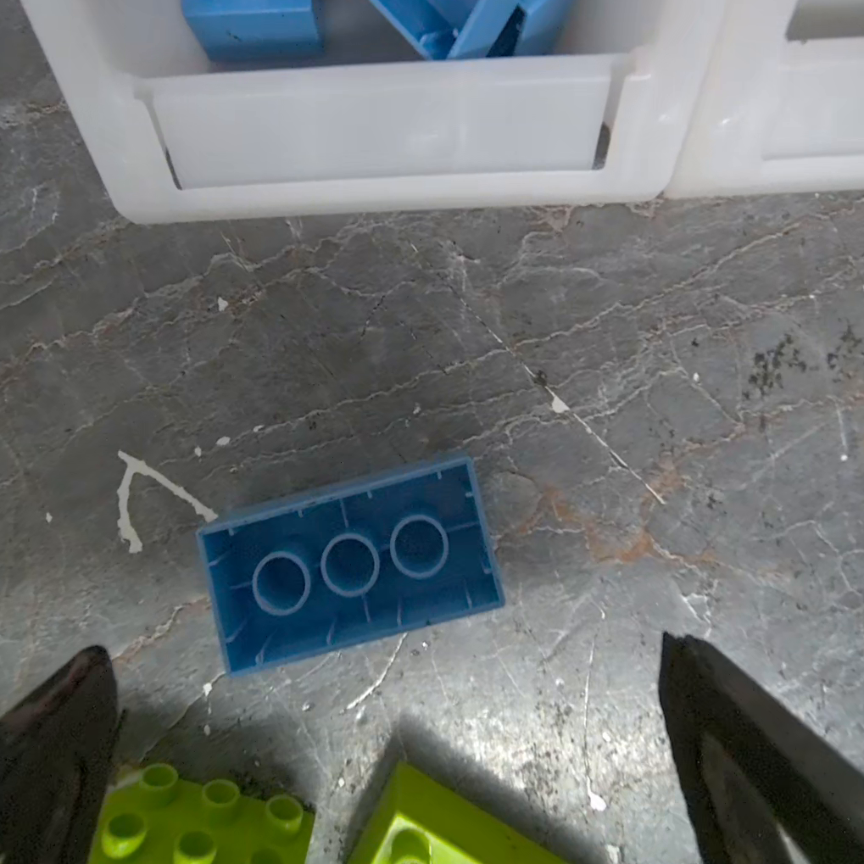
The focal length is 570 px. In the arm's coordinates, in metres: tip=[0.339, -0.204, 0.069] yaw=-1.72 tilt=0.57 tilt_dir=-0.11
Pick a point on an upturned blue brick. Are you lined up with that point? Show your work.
Upturned blue brick: at (350, 562)
Going straight down, the gripper lands at: (396, 625)
Gap right in the picture ~ -0.011 m
Gap up in the picture ~ 0.013 m
Picture right, in the arm's axes = (cos(yaw), sin(yaw)) = (cos(-1.72), sin(-1.72)) = (-0.149, -0.989)
Picture up, in the arm's axes = (-sin(yaw), cos(yaw)) = (0.989, -0.149)
Move = gap right * picture right + gap up * picture up = -0.011 * (-0.149, -0.989) + 0.013 * (0.989, -0.149) = (0.014, 0.009) m
New position = tip + move = (0.339, -0.204) + (0.014, 0.009) = (0.353, -0.195) m
Length of the move = sqrt(0.014**2 + 0.009**2) = 0.017 m
Lined up (within 0.02 m)? 0.017 < 0.02, so yes
